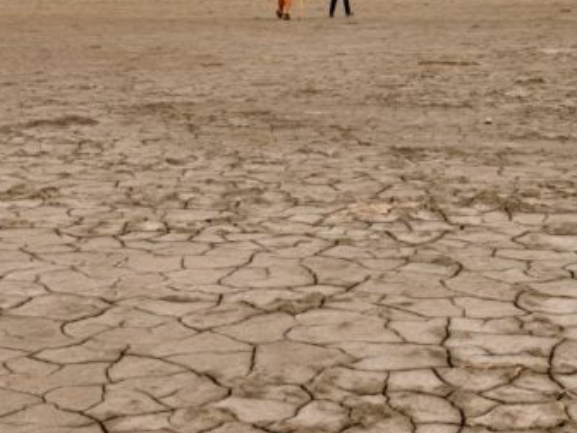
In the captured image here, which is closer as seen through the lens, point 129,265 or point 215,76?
point 129,265

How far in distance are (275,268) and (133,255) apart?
2.16ft

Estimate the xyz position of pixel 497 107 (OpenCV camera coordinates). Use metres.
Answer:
(1.75, -0.91, 9.47)

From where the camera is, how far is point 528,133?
26.4 ft

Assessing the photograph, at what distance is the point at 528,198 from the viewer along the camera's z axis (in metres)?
5.80

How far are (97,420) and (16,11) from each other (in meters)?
30.9

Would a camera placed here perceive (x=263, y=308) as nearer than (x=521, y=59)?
Yes

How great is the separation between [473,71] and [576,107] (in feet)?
10.6

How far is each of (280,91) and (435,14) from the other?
57.6ft

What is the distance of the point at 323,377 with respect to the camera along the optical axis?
331 cm

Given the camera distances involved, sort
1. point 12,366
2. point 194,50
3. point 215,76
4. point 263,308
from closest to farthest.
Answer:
1. point 12,366
2. point 263,308
3. point 215,76
4. point 194,50

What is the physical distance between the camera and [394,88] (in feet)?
35.6

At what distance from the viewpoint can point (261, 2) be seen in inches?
1491

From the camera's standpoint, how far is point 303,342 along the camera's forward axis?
361 cm

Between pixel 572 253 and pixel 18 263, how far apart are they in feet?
7.70

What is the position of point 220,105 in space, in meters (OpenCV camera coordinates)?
(-0.60, -0.97, 9.62)

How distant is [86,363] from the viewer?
3.40 metres

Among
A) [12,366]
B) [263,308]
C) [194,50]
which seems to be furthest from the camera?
[194,50]

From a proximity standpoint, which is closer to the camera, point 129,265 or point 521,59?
point 129,265

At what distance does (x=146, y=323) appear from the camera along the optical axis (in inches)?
149

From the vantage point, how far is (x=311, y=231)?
5112 mm

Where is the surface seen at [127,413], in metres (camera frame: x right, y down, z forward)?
(-0.46, 0.56, 3.03)

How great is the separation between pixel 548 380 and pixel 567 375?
76mm
